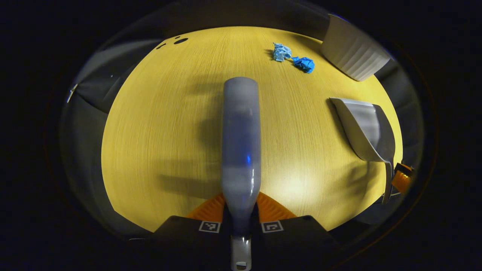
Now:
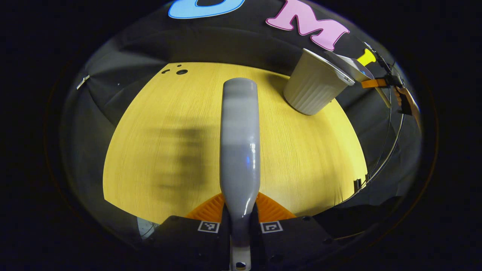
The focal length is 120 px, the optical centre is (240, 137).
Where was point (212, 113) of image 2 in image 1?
hidden
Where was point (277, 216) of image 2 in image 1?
on the gripper
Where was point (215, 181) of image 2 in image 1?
hidden
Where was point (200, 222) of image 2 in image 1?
on the gripper
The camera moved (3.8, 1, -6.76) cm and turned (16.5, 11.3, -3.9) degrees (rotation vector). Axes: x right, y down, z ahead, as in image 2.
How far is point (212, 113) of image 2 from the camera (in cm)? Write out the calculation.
Same point in image 1: hidden, so can't triangulate
Depth by eye: about 33.1 cm
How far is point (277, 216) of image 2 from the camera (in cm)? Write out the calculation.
Same point in image 1: it moves with the camera, so can't triangulate
Depth by eye: about 7.7 cm
